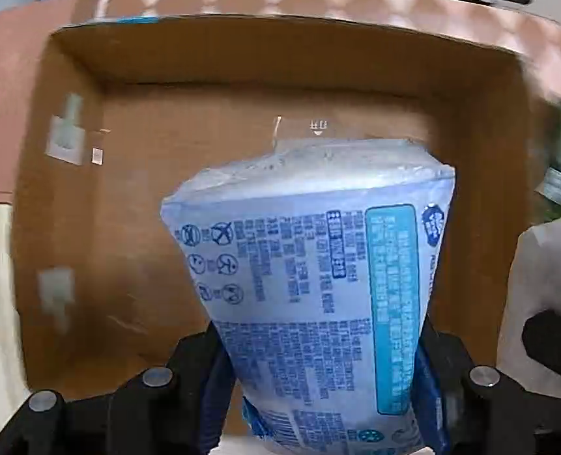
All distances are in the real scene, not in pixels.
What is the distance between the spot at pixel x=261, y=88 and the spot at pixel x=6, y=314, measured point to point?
about 33.3 cm
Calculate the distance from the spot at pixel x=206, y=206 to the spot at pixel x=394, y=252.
about 3.9 cm
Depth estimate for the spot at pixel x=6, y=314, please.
about 32.7 cm
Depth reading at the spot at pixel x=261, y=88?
about 31.3 cm
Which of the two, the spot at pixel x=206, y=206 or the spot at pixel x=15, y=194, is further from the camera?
the spot at pixel x=15, y=194
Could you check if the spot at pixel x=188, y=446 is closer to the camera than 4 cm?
no
